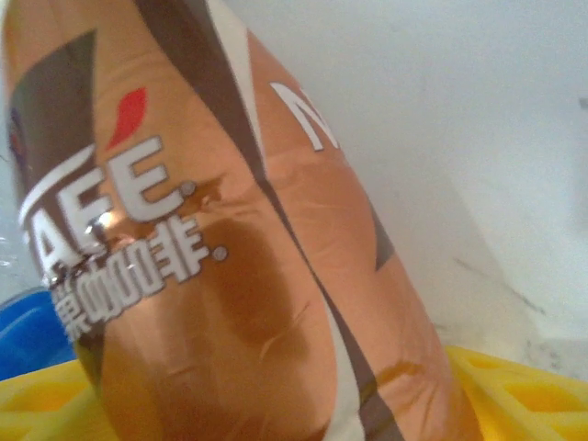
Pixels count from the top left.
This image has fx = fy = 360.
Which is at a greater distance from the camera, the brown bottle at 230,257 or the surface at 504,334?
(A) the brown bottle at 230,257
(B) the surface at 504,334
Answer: B
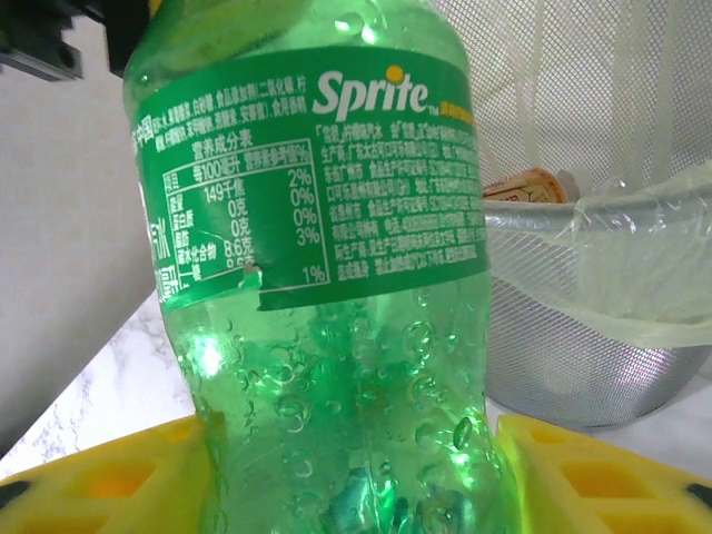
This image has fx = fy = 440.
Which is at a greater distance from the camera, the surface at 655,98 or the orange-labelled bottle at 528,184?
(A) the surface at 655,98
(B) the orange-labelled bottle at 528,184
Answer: B
